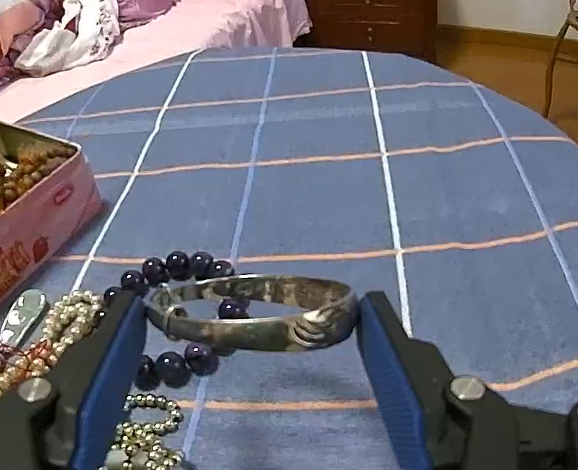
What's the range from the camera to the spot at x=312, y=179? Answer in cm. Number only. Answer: 29.4
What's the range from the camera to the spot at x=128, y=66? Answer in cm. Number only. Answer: 90.7
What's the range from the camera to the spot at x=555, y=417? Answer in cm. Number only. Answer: 7.4
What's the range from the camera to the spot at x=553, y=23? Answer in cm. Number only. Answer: 166.7
